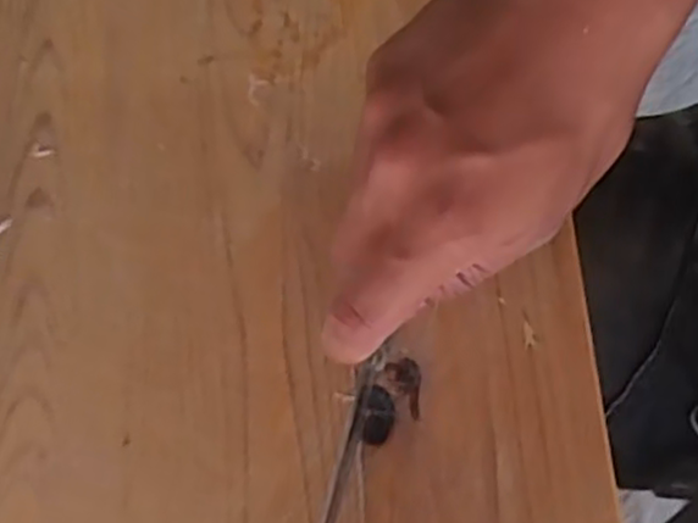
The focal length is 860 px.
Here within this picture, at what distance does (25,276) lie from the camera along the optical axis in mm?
357

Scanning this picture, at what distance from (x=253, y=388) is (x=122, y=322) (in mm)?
58

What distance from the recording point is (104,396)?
332mm

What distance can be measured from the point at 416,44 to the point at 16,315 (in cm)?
18.6

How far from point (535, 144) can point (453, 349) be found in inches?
3.85

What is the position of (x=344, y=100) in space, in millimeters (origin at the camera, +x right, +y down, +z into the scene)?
(-1, -70, 381)

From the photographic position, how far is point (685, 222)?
411mm

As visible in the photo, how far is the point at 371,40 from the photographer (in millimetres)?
396

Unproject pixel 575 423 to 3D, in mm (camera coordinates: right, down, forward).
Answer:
(88, 63, 322)

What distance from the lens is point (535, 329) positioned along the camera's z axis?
1.117 feet

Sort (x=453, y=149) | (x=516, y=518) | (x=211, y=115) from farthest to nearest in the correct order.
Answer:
(x=211, y=115), (x=516, y=518), (x=453, y=149)

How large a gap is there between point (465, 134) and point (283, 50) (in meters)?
0.149

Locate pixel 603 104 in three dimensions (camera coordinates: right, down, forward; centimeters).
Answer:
(8.4, -5.2, 28.0)

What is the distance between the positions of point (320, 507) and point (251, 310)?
0.082 meters

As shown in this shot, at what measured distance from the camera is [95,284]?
0.353m

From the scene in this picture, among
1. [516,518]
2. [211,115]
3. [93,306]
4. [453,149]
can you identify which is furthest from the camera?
[211,115]

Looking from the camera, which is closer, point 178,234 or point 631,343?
point 178,234

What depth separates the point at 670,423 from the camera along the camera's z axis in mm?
440

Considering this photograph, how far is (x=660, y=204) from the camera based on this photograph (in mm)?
415

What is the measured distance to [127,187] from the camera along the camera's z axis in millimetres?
373

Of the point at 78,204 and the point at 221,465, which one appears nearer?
the point at 221,465

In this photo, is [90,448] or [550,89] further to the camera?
[90,448]

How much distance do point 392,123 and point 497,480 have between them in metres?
0.136
